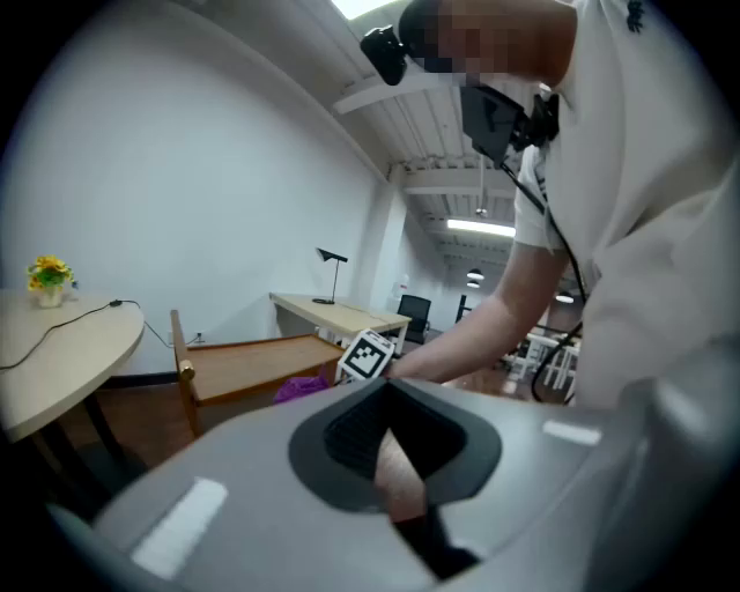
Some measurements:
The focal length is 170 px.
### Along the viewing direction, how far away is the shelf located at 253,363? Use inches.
19

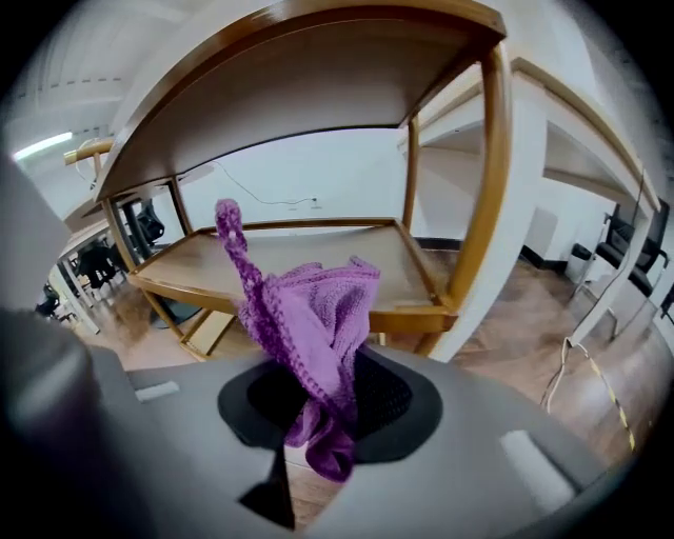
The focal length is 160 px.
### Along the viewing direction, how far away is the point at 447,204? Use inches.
34

